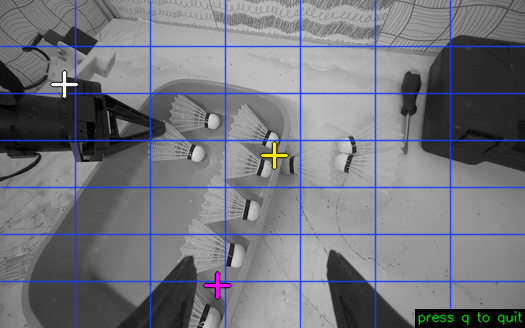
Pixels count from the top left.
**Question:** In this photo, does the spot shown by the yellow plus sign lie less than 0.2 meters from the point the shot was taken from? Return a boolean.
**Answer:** false

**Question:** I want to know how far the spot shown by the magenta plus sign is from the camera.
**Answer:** 0.239 meters

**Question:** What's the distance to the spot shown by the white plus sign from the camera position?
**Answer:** 0.196 meters

